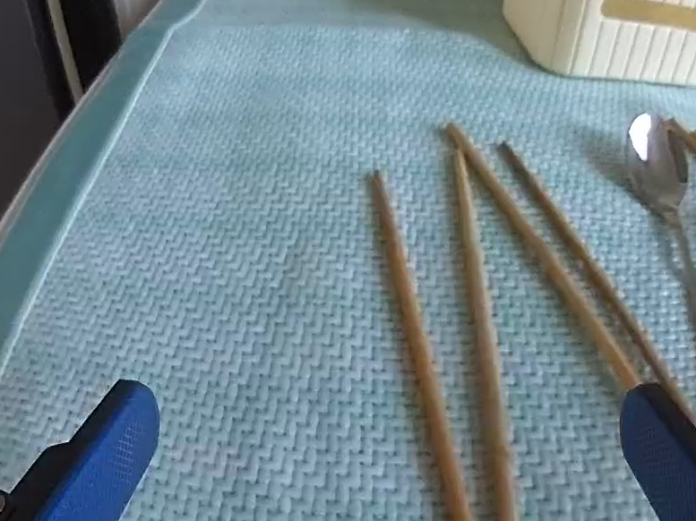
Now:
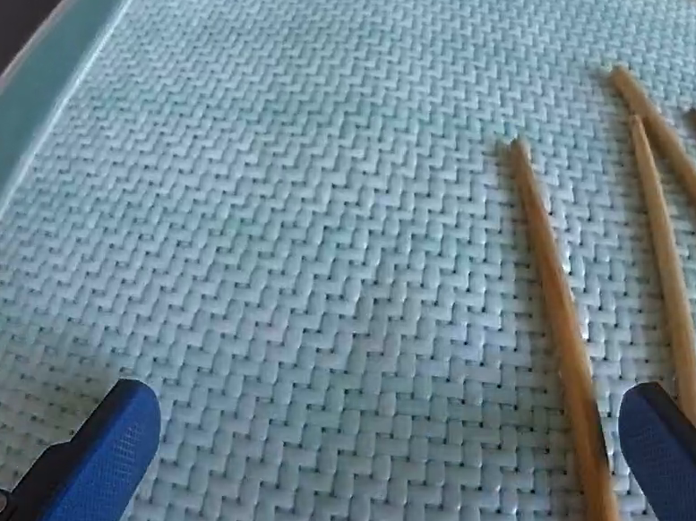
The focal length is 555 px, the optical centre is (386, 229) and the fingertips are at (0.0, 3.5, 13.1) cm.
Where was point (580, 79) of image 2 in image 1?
[426, 133]
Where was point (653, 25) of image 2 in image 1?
[489, 92]
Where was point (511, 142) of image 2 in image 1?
[374, 173]
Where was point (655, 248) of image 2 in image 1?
[464, 239]
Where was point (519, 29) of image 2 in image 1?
[390, 106]
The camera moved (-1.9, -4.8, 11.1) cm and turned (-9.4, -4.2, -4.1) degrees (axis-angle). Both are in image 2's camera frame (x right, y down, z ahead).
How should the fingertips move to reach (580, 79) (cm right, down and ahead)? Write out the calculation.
Match in image 1: (426, 133)
Lens distortion: too large to triangulate
Depth: about 18.6 cm
Right of the camera: about 7.0 cm
Down from the camera: about -5.4 cm
From the fingertips = (right, down, depth) - fingertips = (7.0, -5.4, 18.6) - (0.0, 3.5, 13.1) = (7.0, -8.9, 5.5) cm
Between the fingers? no
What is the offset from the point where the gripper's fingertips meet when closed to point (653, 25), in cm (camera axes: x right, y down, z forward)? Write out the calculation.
Match in image 1: (489, 92)
Lens distortion: too large to triangulate
Depth: about 21.5 cm
Right of the camera: about 11.9 cm
Down from the camera: about -9.1 cm
From the fingertips = (right, down, depth) - fingertips = (11.9, -9.1, 21.5) - (0.0, 3.5, 13.1) = (11.9, -12.6, 8.4) cm
Between the fingers? no
